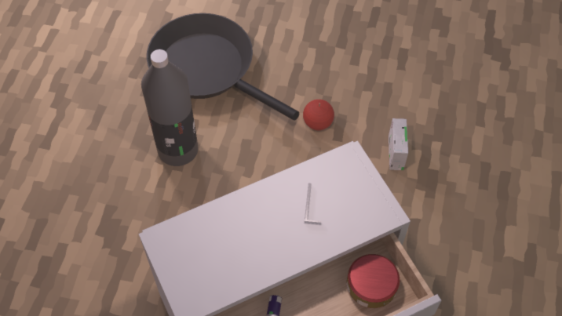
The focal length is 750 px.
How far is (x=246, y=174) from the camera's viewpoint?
1586 mm

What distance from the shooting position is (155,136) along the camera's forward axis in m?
1.53

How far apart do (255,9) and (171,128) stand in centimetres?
49.3

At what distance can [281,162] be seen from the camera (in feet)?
5.25

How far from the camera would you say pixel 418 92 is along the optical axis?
1.70 meters

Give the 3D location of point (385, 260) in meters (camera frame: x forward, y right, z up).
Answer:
(1.249, 0.172, -0.170)

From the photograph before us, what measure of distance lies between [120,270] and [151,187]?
192mm

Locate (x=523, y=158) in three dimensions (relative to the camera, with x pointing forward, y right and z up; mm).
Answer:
(1612, 516, 0)

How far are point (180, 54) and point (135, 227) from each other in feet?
1.48

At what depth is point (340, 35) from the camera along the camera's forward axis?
1.79 metres

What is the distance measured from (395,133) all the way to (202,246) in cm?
53.9

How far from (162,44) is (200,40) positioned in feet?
0.30

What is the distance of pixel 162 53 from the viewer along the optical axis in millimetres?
1357

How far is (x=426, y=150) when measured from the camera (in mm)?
1621

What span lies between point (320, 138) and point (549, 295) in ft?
1.82

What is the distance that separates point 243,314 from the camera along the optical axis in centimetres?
123.5

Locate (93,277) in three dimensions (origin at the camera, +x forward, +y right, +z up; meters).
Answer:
(1.461, -0.365, -0.232)

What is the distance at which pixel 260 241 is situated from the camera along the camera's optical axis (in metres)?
1.22
